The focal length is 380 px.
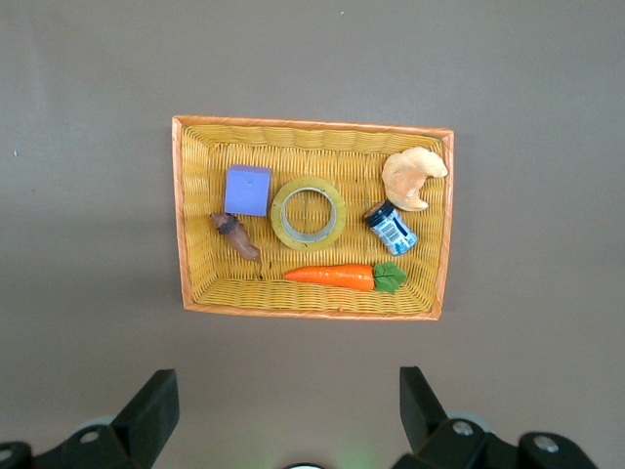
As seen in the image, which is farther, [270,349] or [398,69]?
[270,349]

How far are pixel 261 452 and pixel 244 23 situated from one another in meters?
0.702

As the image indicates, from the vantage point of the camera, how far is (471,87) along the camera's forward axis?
561 mm

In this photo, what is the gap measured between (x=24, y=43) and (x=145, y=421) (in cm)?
65.5

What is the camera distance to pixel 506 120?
1.871ft

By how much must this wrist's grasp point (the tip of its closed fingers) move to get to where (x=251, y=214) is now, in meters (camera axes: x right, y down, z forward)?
(-0.078, -0.090, 0.369)

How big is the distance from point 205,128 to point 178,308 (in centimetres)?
29.4

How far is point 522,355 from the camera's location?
0.640 m

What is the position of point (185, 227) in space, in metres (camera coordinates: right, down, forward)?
(-0.185, -0.013, 0.538)

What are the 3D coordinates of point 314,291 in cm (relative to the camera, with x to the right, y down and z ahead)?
(0.0, 8.7, 59.4)

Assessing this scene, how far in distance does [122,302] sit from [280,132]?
37.8 cm

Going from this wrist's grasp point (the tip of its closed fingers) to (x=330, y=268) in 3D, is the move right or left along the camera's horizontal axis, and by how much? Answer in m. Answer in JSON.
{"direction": "right", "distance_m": 0.035}

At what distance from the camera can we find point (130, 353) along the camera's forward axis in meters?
0.630

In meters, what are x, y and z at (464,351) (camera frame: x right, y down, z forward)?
(0.253, 0.195, 0.637)

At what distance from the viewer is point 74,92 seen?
557 millimetres

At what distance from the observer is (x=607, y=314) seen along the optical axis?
628mm

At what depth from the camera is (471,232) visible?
0.601 meters

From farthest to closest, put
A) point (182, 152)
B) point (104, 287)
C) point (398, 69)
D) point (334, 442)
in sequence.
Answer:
point (334, 442), point (104, 287), point (398, 69), point (182, 152)

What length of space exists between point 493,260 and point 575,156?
20.1 cm

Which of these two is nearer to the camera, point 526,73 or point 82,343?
point 526,73

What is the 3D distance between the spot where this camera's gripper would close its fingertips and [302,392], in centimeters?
52.4

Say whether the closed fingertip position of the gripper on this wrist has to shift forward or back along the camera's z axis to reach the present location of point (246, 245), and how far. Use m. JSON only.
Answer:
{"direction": "forward", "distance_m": 0.394}

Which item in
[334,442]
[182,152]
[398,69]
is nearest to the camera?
[182,152]

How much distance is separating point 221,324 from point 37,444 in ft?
1.301

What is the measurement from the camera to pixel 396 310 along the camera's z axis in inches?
22.40

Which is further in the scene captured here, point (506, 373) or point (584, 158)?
point (506, 373)

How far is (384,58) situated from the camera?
0.552 m
